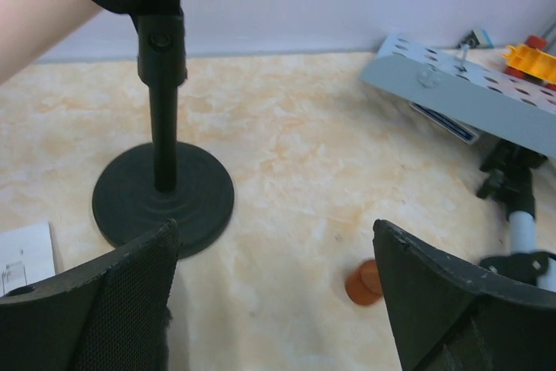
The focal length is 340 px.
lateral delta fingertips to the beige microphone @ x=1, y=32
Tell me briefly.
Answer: 11.4 centimeters left, approximately.
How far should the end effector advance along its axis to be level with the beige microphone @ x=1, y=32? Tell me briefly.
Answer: About 5.5 centimeters.
